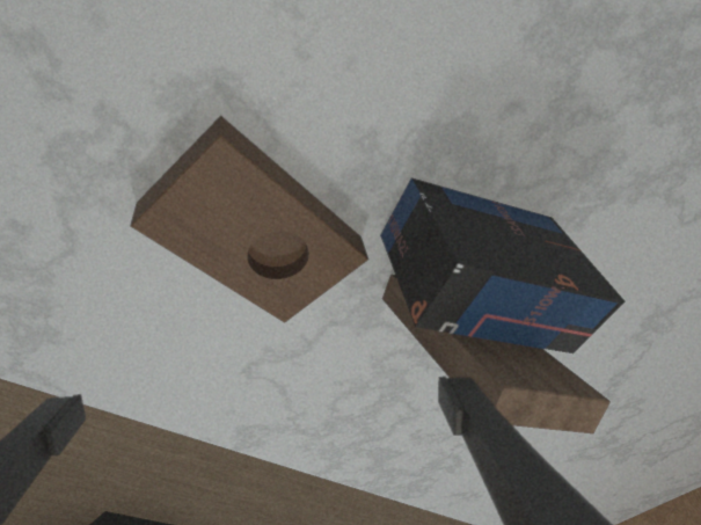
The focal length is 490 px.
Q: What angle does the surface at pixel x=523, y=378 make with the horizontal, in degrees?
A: 71°
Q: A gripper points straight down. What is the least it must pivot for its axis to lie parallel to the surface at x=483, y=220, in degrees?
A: 0°
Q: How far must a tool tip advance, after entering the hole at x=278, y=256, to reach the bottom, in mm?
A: 9 millimeters
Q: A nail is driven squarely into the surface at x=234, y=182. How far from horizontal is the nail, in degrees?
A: 90°
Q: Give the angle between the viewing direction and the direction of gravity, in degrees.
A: 42°
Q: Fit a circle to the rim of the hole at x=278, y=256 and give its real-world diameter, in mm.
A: 27 millimeters
